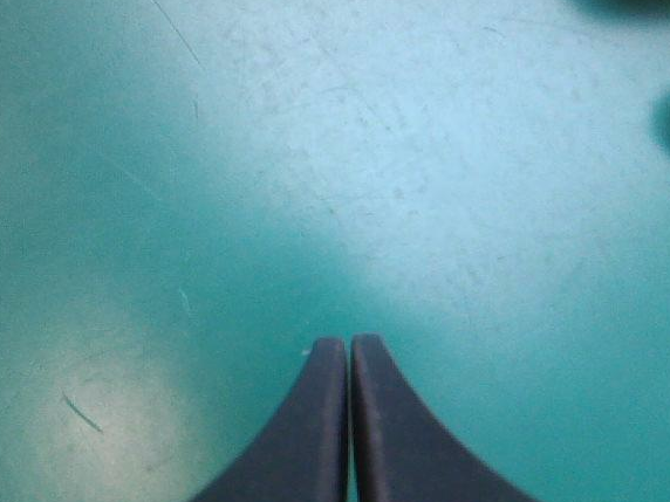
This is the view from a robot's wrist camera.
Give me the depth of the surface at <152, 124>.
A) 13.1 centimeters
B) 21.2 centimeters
B
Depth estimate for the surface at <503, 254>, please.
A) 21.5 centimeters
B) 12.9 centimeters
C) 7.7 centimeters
A
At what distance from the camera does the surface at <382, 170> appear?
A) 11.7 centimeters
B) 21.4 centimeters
B
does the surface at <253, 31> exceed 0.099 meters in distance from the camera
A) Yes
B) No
A
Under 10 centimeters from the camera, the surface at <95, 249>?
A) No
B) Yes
A
